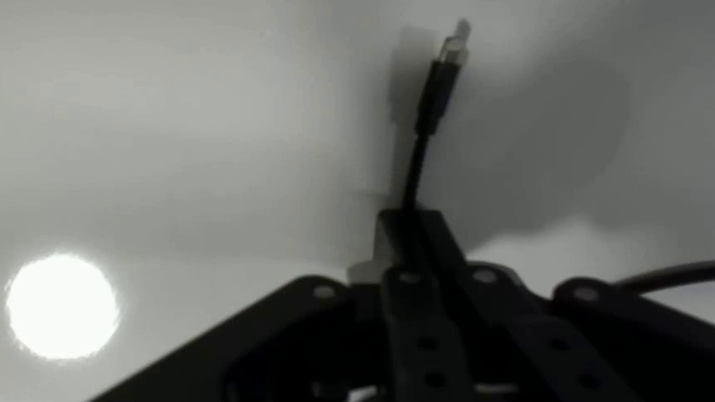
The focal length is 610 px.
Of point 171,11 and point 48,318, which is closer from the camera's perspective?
point 171,11

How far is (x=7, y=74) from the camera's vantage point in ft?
0.54

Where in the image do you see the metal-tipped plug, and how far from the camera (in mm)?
(438, 90), 160 mm

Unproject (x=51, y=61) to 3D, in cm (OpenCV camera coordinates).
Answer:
(-8.6, -3.9, 16.3)

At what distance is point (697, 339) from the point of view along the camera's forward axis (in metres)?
0.11

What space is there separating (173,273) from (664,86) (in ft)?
0.48

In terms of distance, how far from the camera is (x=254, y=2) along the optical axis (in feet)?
0.53

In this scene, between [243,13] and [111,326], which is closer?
[243,13]

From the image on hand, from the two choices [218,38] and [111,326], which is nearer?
[218,38]

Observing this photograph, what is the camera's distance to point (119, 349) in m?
0.19

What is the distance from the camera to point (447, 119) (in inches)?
6.72

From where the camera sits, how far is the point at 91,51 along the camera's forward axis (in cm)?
16.3

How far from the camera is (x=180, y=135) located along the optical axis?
6.68 inches

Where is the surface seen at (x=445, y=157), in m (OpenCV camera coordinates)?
(0.024, -0.012, 0.173)

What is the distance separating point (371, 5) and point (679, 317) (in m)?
0.10

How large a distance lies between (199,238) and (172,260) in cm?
1.1

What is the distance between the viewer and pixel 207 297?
7.18 inches

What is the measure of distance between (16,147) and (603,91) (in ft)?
0.54
